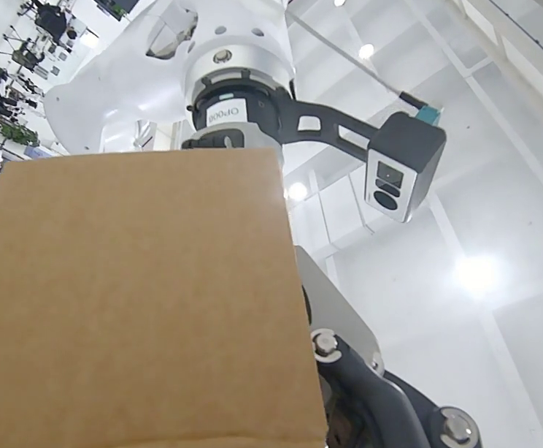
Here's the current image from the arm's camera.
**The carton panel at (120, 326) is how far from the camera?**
67 millimeters

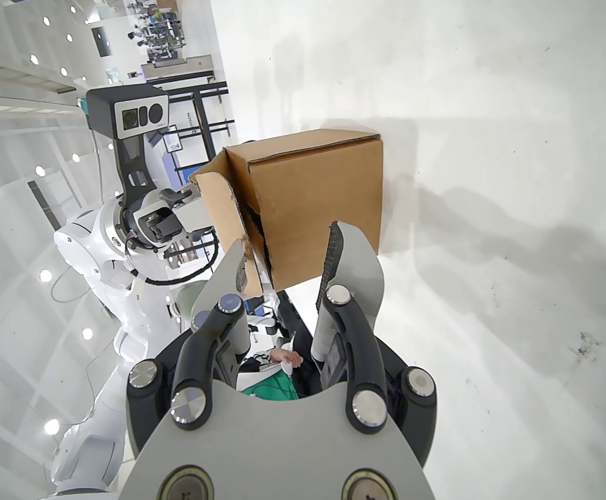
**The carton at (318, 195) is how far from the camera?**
135 millimeters

